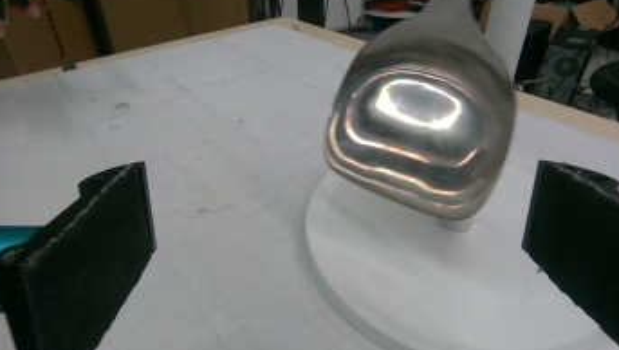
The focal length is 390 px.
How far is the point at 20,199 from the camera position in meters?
0.318

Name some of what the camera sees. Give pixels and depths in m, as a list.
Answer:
- spoon bowl (417, 138): 0.185 m

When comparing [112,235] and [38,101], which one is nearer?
[112,235]

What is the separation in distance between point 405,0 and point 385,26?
1.088ft

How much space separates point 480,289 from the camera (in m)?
0.224

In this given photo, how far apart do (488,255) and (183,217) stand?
0.212 metres

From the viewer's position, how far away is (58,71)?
0.596 meters

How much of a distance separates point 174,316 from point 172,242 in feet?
0.202

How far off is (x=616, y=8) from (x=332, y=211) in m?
3.004

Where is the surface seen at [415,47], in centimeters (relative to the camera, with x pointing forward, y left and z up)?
(18.1, -4.9, 5.9)

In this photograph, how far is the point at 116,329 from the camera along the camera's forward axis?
21.9cm

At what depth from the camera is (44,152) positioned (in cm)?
37.7

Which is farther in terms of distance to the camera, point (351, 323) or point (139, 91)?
point (139, 91)

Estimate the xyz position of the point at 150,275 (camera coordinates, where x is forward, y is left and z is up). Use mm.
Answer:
(250, 102, -64)

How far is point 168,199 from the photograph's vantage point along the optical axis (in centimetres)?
31.4

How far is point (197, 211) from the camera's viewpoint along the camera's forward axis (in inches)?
11.84

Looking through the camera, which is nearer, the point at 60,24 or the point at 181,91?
the point at 181,91

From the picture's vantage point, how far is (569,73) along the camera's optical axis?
1.565 m
